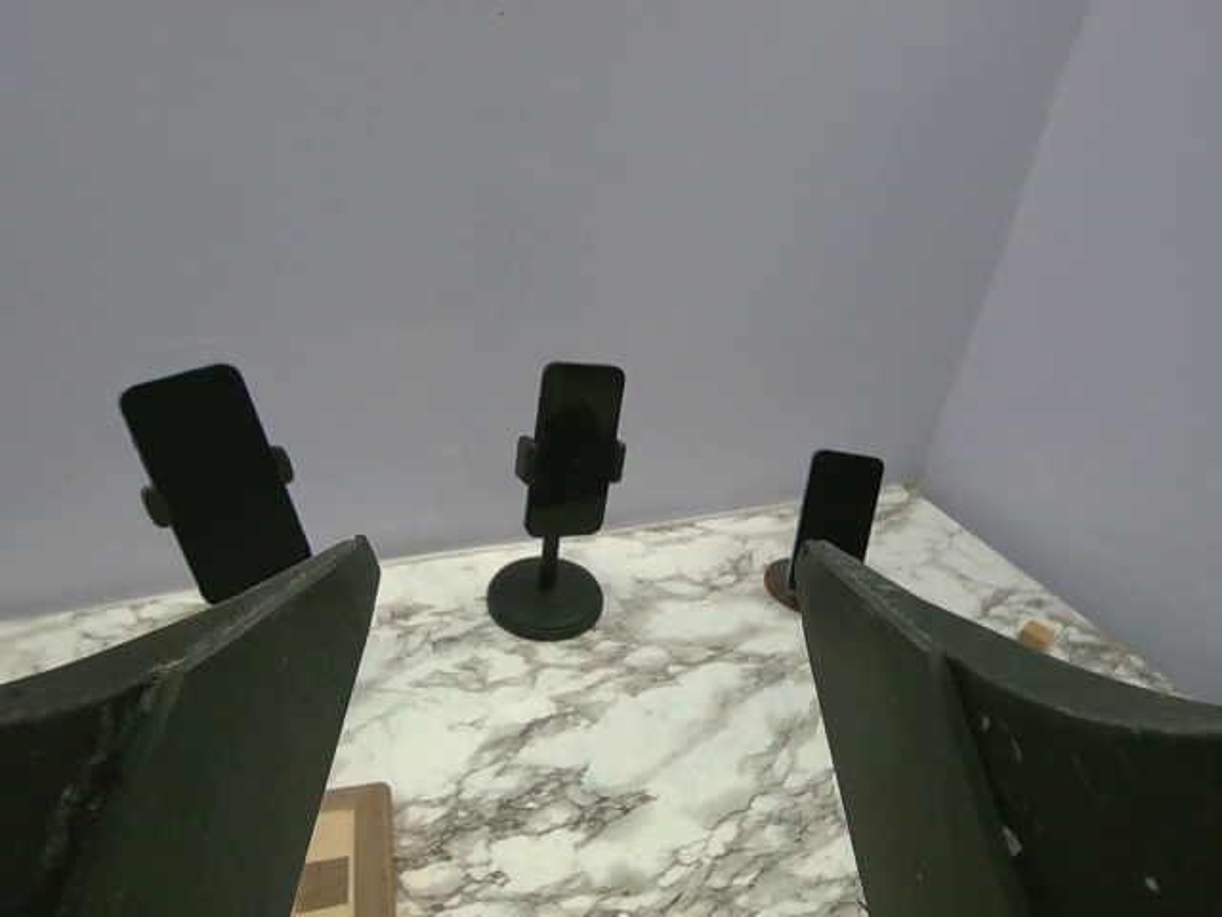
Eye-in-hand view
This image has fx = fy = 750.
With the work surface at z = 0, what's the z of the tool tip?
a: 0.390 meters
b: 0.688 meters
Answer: a
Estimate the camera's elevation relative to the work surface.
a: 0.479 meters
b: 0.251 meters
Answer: a
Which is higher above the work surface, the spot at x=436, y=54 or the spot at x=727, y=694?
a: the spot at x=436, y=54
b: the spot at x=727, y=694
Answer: a
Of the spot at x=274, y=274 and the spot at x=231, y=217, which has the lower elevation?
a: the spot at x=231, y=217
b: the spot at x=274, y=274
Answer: b
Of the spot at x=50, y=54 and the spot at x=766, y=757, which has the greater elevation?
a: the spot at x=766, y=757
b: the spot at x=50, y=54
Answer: b
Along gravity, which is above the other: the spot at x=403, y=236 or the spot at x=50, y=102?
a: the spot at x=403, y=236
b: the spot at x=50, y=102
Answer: b
